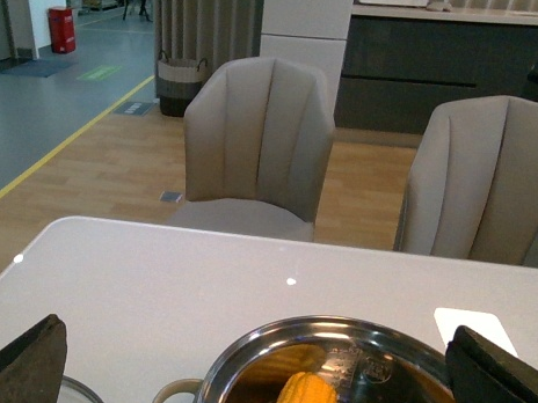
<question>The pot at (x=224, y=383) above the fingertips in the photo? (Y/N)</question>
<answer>N</answer>
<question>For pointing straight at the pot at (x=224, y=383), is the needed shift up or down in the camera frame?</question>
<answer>down</answer>
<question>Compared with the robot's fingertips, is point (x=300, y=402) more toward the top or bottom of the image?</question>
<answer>bottom</answer>
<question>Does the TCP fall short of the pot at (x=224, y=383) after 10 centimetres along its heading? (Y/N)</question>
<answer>Y</answer>
